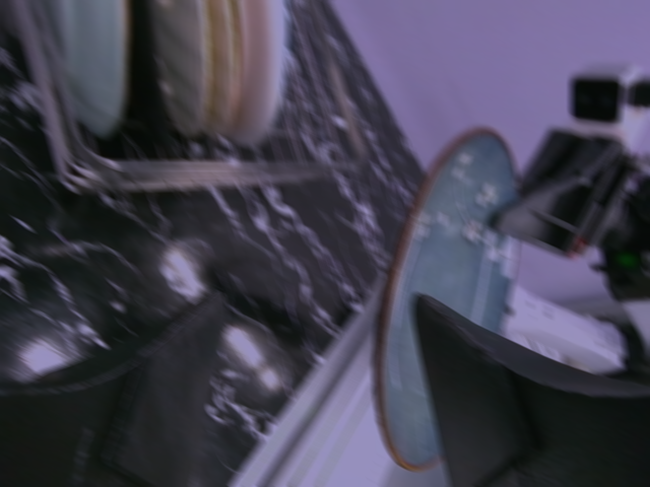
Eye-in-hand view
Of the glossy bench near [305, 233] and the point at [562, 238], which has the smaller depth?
the point at [562, 238]

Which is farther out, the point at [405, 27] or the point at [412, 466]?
the point at [405, 27]

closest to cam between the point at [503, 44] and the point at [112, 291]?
the point at [112, 291]

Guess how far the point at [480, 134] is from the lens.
23.1 cm

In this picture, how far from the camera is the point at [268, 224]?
48.6 cm

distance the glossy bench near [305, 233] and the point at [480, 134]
32.1 cm

